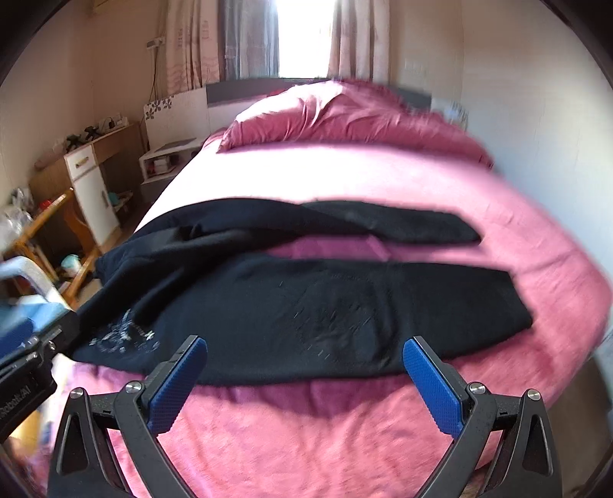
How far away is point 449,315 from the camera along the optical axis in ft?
0.952

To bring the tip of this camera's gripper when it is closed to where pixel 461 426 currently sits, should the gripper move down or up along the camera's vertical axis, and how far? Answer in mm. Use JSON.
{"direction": "down", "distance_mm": 18}

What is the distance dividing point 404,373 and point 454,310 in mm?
131

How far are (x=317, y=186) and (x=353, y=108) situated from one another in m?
0.788

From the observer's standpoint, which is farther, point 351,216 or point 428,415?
point 351,216

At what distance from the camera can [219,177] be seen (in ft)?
2.308

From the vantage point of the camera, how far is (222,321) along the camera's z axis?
0.294 m

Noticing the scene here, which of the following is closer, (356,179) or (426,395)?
(426,395)

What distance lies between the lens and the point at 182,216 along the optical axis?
0.434 meters

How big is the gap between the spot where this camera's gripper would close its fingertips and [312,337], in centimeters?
16.3

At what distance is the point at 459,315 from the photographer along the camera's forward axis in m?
0.288

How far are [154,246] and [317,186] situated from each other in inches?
17.16

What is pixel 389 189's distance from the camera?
0.614 meters

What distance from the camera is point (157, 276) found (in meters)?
0.312

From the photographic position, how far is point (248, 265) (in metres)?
0.356

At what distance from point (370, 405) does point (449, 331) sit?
150 millimetres

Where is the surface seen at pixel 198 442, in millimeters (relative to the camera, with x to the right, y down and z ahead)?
(-116, 192, 187)

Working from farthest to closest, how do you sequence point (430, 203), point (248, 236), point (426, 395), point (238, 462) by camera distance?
point (430, 203) → point (248, 236) → point (238, 462) → point (426, 395)

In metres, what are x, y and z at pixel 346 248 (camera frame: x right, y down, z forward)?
(0.073, -0.033, 0.404)

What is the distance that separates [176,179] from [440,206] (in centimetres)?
89.2

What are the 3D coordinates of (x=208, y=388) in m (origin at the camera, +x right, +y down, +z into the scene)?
(-0.113, 0.142, 0.237)

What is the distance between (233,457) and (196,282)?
25.1 cm

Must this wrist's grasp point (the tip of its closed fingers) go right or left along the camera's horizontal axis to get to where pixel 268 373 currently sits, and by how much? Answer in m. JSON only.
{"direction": "left", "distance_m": 0.043}

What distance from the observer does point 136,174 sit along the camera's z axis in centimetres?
155.1

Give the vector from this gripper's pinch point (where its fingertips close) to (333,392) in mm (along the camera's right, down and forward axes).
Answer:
(33, 106, 113)

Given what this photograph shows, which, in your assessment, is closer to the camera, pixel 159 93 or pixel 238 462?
pixel 238 462

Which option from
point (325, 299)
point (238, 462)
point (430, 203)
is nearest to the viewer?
point (238, 462)
